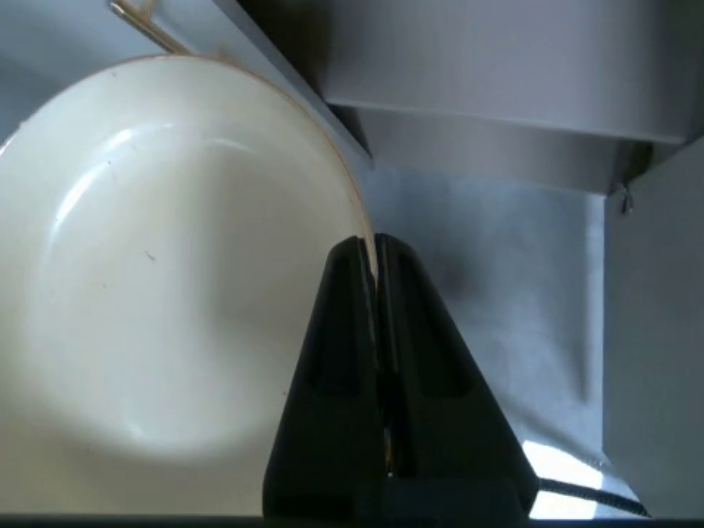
point <565, 219> or point <122, 270> farther away	point <565, 219>
depth of point <241, 448> (m)	0.157
point <209, 420> depth (from camera) (m)	0.164
which nearer point <35, 175> vs point <650, 178>	point <35, 175>
point <170, 409> depth estimate (m)	0.167
